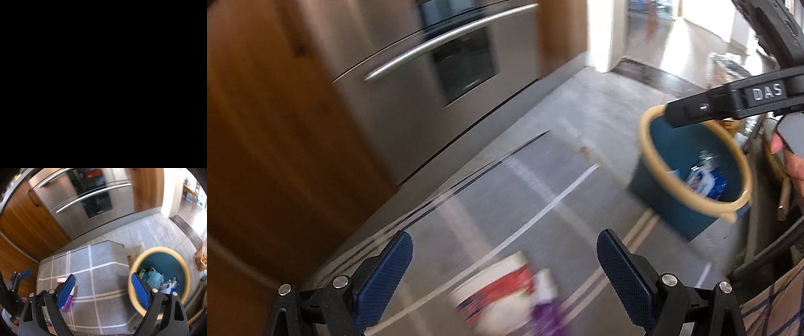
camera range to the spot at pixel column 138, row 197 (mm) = 476
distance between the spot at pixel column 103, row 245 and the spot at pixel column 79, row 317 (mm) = 330
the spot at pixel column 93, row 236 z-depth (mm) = 687
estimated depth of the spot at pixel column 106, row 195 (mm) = 415
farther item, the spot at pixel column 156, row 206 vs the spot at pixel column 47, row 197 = spot at pixel column 156, row 206
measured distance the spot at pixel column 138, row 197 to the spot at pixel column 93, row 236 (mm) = 517
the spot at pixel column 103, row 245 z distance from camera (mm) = 359
